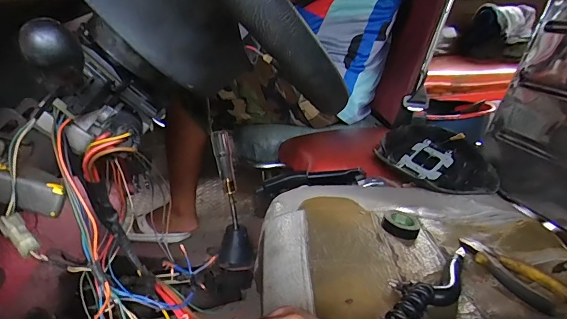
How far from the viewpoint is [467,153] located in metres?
0.75

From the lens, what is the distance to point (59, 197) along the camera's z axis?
31.1 centimetres

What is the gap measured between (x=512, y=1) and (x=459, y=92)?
669 millimetres

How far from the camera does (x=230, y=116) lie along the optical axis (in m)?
1.06

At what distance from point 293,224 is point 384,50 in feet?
2.57

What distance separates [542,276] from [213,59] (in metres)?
0.46

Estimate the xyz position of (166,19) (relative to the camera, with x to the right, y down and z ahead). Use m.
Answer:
(-0.085, -0.101, 0.273)

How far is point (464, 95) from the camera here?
1.34 metres

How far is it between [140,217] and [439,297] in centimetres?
96.3

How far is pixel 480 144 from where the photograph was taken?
2.467 feet

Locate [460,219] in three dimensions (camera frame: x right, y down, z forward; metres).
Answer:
(0.284, 0.097, 0.607)

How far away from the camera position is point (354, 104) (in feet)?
3.52

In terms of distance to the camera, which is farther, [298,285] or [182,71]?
[298,285]

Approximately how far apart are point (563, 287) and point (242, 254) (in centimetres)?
65.0

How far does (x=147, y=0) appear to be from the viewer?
269 millimetres

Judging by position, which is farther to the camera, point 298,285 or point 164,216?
point 164,216

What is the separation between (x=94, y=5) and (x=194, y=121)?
0.81 metres

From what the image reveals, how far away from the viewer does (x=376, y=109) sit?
1.20 meters

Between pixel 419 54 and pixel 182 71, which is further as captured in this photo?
pixel 419 54

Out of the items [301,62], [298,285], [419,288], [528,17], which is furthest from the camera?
[528,17]

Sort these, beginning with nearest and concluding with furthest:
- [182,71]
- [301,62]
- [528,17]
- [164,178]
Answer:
[301,62]
[182,71]
[164,178]
[528,17]

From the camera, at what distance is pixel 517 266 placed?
0.48m

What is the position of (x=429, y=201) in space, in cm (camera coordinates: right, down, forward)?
(25.4, 7.4, 65.7)
